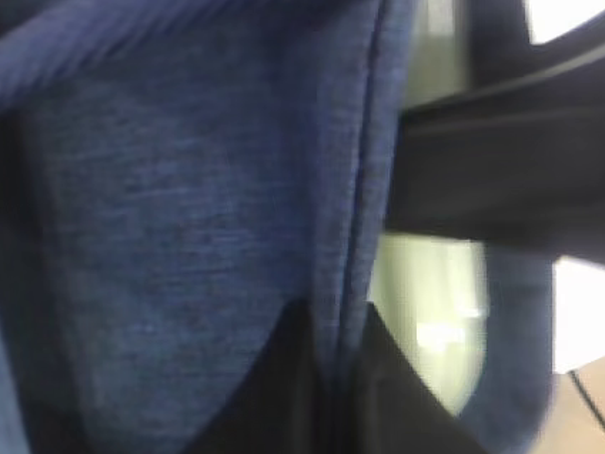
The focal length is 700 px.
### Point (x=206, y=444) nearer to the lens than point (x=354, y=297)?
Yes.

### Need depth of point (x=324, y=320) from the camera. Round it.
Roughly 11 centimeters.

### please estimate depth for point (x=243, y=421)
Round it.
Roughly 8 centimeters.

### Distance of point (x=440, y=420) from the lens? Round it.
Roughly 8 centimeters.

